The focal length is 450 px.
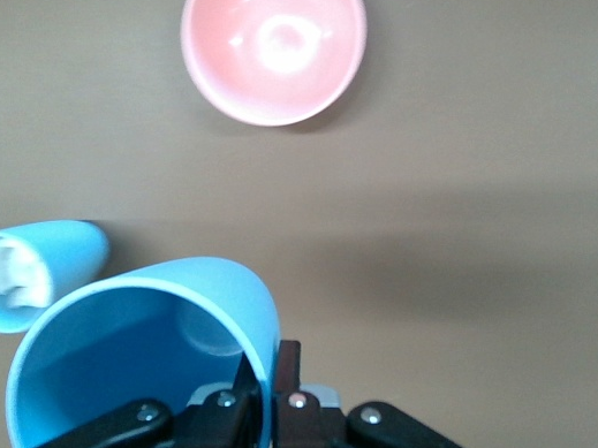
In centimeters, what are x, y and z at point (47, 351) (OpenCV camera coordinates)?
(-8.1, 4.1, 14.5)

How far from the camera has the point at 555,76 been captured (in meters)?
0.361

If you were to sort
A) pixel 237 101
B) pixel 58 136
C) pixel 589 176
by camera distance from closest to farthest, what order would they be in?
1. pixel 237 101
2. pixel 589 176
3. pixel 58 136

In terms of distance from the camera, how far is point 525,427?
0.432 m

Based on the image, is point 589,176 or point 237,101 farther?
point 589,176

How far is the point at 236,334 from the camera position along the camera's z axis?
127mm

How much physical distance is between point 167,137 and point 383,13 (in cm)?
21.7

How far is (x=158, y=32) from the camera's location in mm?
385

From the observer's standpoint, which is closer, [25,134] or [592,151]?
[592,151]

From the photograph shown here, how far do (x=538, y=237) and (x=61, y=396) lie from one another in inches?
14.99

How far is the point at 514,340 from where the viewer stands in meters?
0.414

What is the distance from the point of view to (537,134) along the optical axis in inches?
14.67

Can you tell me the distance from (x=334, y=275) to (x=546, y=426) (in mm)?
252

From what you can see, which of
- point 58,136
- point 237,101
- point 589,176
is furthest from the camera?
point 58,136

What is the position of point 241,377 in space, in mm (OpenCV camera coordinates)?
(-17, 46, 135)

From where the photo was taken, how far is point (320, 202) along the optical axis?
15.90 inches

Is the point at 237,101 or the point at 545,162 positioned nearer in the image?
the point at 237,101

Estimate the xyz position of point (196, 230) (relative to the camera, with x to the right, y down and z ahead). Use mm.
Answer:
(-96, 6, 421)

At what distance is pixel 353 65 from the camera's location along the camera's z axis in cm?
32.2

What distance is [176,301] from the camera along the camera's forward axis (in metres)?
0.222

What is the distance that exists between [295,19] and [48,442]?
1.115 feet

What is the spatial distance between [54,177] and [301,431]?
405 mm
